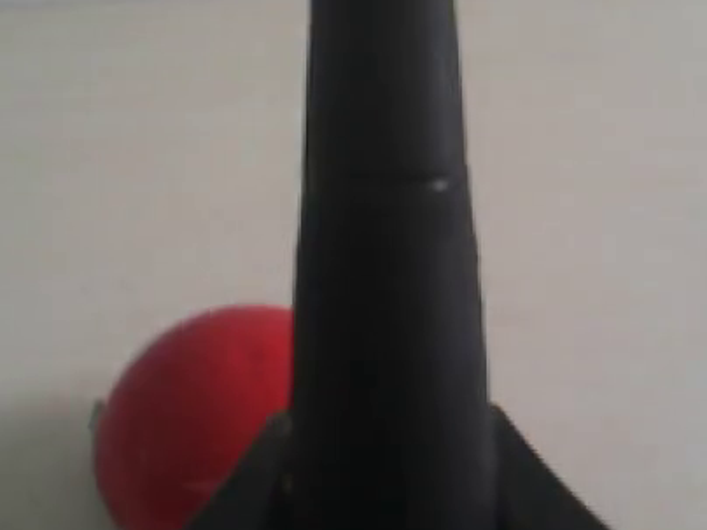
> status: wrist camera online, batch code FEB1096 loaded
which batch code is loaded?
the loaded batch code is FEB1096.
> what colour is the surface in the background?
it's a pale, greyish off-white.
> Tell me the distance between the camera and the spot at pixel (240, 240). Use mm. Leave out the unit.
376
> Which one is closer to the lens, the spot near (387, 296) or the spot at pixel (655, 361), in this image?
spot near (387, 296)
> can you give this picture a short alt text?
a blurry close-up of a dark gripper part in front of a rounded red object on a pale surface.
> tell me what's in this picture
a dark upright piece, probably part of the gripper, fills the middle of the view and partly hides a smooth, rounded red object at the lower left, with a plain pale surface behind them.
